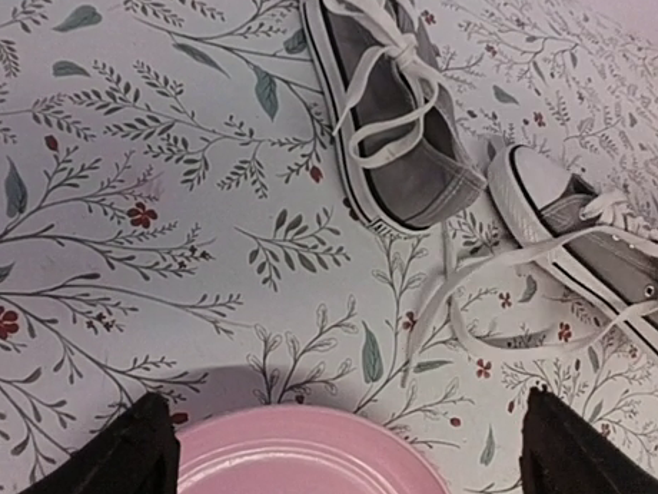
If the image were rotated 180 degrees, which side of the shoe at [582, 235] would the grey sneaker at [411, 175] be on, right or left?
right
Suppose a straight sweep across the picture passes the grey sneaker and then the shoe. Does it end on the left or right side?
right
